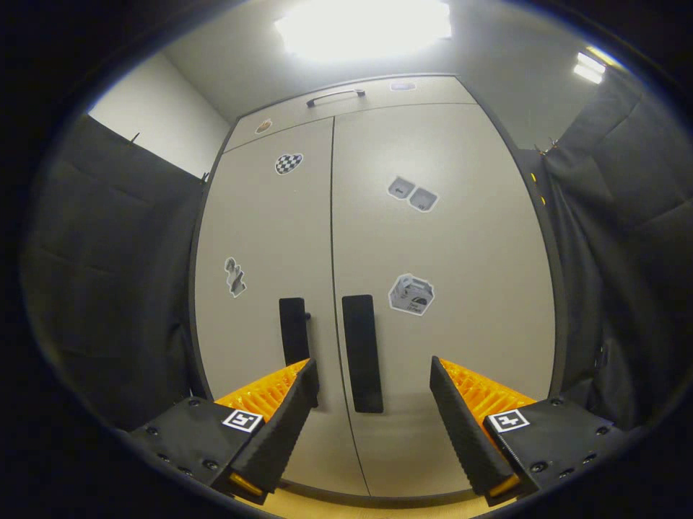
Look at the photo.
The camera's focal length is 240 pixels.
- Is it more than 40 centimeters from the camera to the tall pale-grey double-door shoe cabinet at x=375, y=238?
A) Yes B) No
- B
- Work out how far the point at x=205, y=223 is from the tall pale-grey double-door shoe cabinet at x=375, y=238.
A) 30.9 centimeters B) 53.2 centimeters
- A
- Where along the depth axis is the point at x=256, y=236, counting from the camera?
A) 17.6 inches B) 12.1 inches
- B
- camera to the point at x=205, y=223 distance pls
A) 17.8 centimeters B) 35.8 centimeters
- B
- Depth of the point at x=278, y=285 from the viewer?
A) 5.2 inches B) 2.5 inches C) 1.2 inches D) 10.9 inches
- D
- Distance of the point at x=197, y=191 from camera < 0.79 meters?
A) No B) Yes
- B
